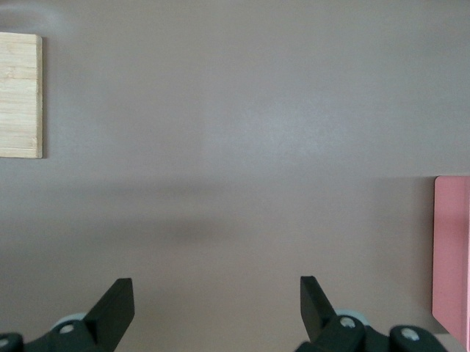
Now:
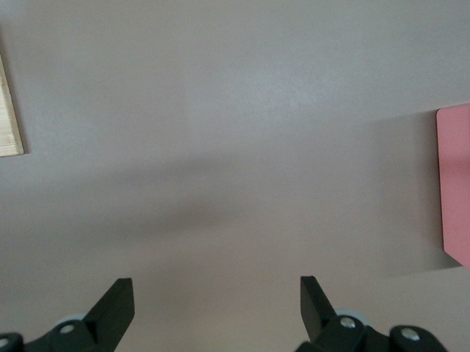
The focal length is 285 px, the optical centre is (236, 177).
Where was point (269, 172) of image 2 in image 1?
[271, 212]
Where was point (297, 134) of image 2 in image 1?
[302, 179]
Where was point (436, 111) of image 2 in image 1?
[435, 177]
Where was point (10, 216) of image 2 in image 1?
[14, 216]
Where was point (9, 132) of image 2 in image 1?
[34, 136]
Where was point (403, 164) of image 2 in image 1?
[400, 223]
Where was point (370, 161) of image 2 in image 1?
[368, 216]
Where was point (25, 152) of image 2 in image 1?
[43, 156]
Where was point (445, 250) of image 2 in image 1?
[433, 314]
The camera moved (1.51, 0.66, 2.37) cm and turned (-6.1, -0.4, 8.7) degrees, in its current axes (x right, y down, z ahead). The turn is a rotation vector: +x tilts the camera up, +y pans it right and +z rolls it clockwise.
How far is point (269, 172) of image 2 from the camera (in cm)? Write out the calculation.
Same point in image 1: (271, 212)
Lens distortion: small
With the camera's turn undone = (271, 212) rotated by (6.1, 0.4, -8.7) degrees = (275, 176)
Shift in x = 275 - 269 = 6 px, too small to triangulate
Estimated depth: about 55.7 cm
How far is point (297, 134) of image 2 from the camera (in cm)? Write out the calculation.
Same point in image 1: (302, 179)
Lens distortion: small
With the camera's turn undone = (302, 179) rotated by (6.1, 0.4, -8.7) degrees = (302, 138)
Shift in x = 302 - 297 = 5 px, too small to triangulate
Estimated depth: about 54.4 cm
